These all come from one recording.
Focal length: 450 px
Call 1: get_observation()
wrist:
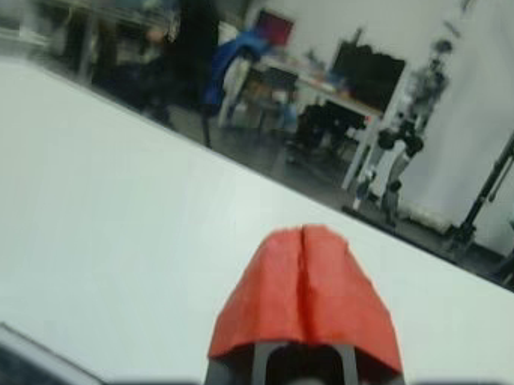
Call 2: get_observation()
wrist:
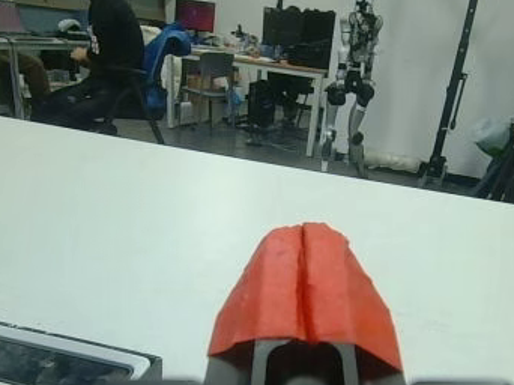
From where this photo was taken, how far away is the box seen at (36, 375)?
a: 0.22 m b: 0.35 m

a

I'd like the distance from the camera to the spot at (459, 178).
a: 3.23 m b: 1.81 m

a

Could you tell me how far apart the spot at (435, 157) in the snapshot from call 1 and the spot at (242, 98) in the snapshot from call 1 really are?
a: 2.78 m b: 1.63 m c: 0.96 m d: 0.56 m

b

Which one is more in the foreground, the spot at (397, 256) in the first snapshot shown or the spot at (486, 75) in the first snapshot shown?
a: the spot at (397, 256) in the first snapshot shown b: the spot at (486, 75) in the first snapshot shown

a

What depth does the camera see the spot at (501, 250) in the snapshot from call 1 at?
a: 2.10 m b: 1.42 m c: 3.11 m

c

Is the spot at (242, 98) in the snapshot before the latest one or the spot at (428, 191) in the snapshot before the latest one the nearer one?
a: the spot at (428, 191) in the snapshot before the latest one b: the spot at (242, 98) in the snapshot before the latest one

a

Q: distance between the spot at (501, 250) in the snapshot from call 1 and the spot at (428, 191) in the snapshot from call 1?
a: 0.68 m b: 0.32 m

a

